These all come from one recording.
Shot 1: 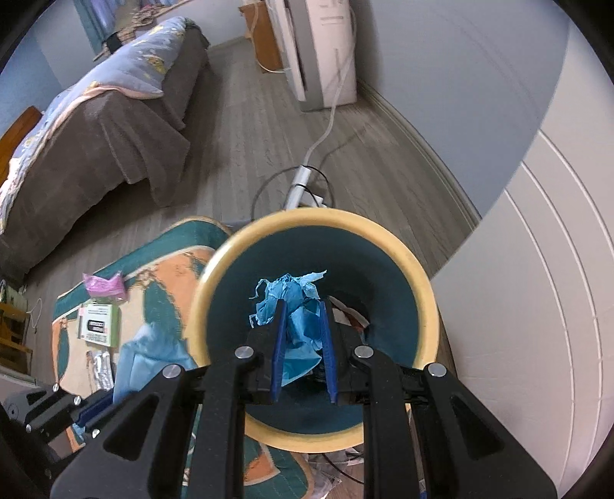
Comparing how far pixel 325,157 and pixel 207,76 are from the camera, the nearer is pixel 325,157.
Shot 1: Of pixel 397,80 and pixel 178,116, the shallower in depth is pixel 397,80.
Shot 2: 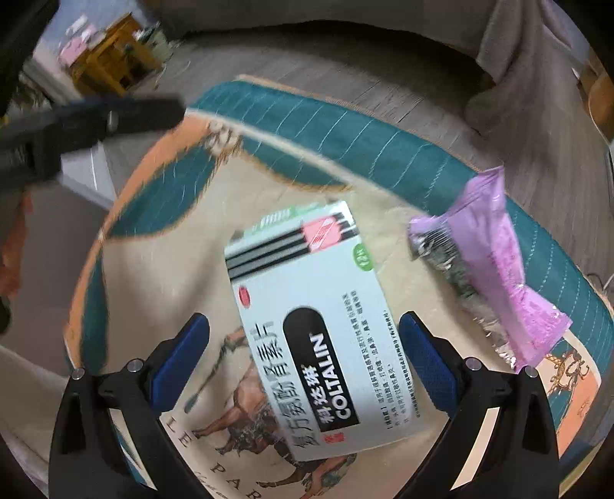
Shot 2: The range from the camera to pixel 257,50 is 63cm.
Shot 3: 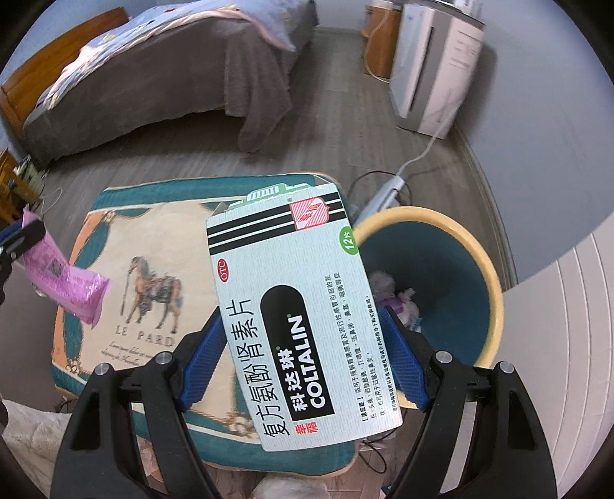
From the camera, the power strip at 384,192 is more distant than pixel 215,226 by 49cm.
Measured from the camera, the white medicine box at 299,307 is 10cm away.
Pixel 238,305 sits 10cm from the camera.
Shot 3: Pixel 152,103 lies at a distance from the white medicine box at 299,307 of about 96cm.
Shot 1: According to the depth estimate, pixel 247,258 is 28cm from the camera.
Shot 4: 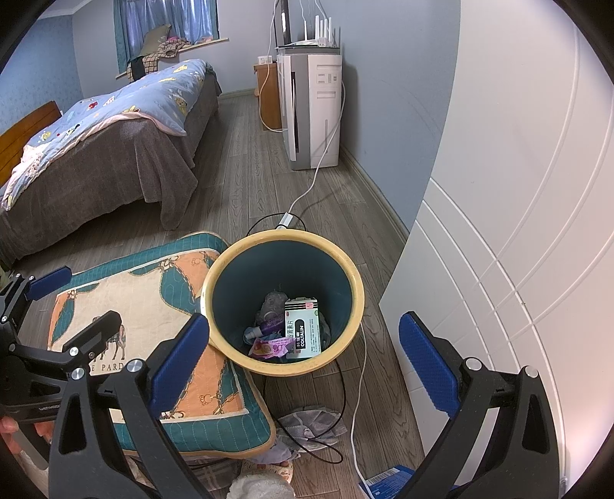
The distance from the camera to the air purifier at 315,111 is 89cm.
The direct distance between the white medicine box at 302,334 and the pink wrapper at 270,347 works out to 7cm.
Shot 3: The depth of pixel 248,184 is 36cm.
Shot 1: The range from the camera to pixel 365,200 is 59cm.
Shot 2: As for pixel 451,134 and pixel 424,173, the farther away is pixel 451,134.
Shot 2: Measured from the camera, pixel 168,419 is 12cm away.
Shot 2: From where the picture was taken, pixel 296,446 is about 10cm away.
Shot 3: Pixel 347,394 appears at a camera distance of 9cm.
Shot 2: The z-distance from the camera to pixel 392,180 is 13cm.
